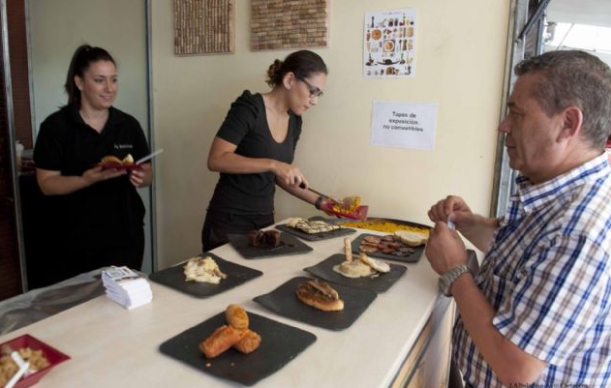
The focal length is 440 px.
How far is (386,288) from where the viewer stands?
1.32 meters

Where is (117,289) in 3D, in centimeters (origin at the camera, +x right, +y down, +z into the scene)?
(-50, 26, 117)

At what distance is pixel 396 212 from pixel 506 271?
135cm

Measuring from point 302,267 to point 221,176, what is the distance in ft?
2.95

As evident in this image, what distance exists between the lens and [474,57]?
2.14 metres

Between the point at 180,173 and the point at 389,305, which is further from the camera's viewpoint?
the point at 180,173

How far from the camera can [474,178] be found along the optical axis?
222 cm

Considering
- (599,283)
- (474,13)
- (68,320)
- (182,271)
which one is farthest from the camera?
(474,13)

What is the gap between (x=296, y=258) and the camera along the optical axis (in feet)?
5.20

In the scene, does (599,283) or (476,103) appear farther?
(476,103)

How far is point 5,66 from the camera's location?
8.41ft

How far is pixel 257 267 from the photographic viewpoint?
1484 mm

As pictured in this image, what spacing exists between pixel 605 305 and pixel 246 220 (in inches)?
62.8

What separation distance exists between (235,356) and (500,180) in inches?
66.4

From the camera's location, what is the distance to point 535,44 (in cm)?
224

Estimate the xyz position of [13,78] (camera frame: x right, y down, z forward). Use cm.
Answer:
(-242, -95, 361)

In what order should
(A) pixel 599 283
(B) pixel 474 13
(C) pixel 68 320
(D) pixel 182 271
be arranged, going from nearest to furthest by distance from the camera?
1. (A) pixel 599 283
2. (C) pixel 68 320
3. (D) pixel 182 271
4. (B) pixel 474 13

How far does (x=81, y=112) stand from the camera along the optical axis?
2.12 m

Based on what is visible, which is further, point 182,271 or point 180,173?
point 180,173

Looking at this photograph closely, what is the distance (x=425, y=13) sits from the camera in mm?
2215

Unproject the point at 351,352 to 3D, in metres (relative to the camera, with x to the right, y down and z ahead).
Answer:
(0.10, 0.35, 0.97)

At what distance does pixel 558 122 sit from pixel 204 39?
7.75ft

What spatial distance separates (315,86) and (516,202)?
1216 millimetres
